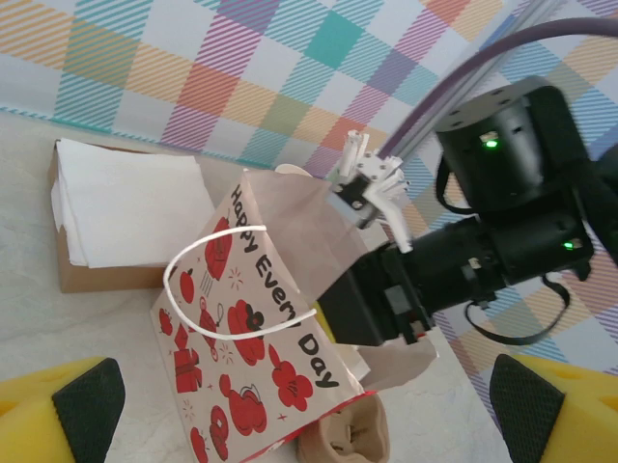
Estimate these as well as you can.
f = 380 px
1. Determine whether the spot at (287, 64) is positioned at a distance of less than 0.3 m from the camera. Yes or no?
no
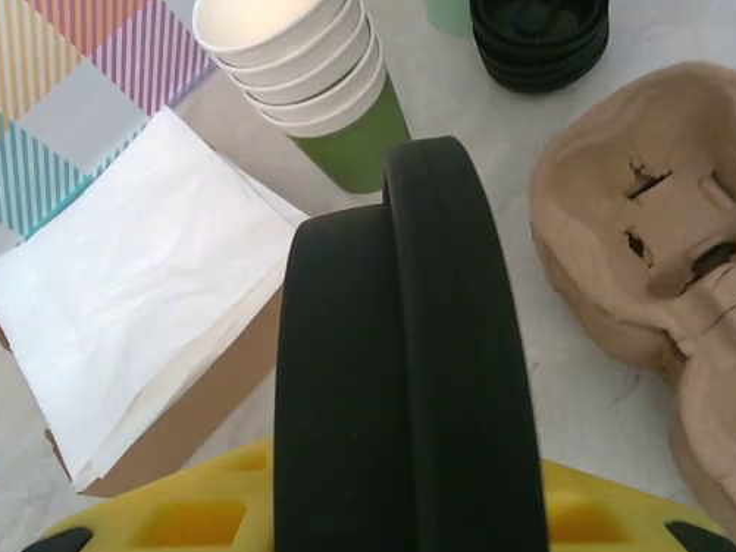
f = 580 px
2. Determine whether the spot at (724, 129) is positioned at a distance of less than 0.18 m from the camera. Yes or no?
no
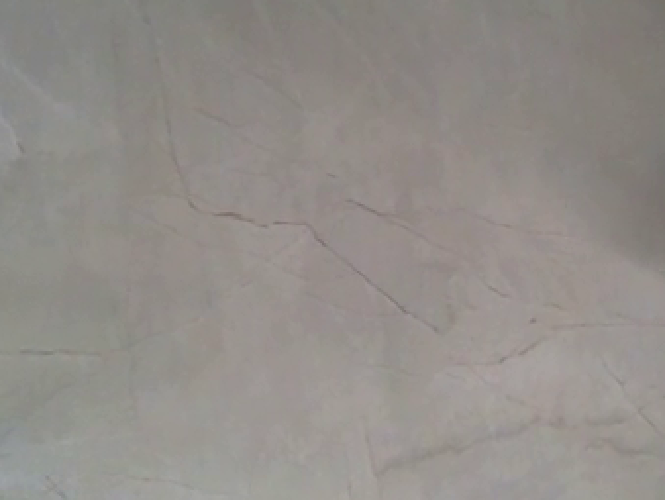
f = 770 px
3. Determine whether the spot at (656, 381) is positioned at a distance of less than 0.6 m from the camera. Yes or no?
yes
